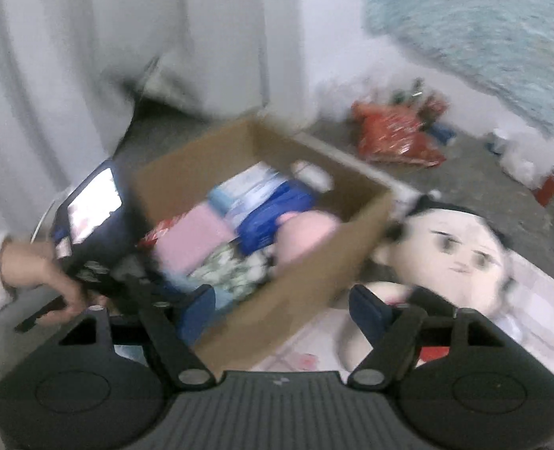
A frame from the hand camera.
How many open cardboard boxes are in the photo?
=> There is one open cardboard box.
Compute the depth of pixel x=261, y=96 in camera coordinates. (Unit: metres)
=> Roughly 1.482 m.
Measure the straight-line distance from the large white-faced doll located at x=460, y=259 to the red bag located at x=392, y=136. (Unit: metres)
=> Roughly 1.012 m.
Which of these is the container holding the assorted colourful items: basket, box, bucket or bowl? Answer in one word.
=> Box
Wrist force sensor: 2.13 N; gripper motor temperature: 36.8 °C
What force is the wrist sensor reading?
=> The wrist force sensor reads 2.13 N.
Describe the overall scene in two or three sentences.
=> An open brown cardboard box filled with pink, blue and white items sits in the middle of the view, with a large white-faced, black-eared plush toy to its right. A hand with a dark device is at the left, and a red bag lies on the grey surface in the background. Black gripper parts fill the bottom of the photo.
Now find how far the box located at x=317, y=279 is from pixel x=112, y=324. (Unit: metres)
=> Roughly 0.241 m.
